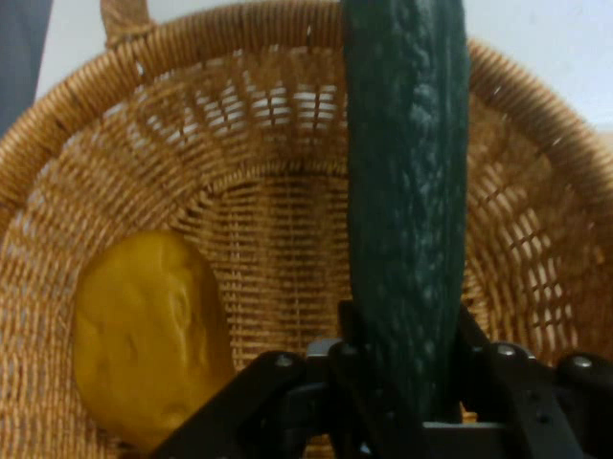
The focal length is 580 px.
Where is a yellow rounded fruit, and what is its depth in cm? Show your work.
Location: (149, 335)
Edges: (72, 361), (225, 322)
Size in pixels = √((225 - 72)² + (361 - 322)²) = 158 px
Actual size ≈ 6.1 cm
Distance = focal length · actual size / size in pixels = 580 · 6.1 / 158 = 22.4 cm
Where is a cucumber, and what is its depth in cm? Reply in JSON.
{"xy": [408, 192], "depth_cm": 13.5}
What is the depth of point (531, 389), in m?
0.111
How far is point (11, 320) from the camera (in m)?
0.245
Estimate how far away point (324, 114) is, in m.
0.265
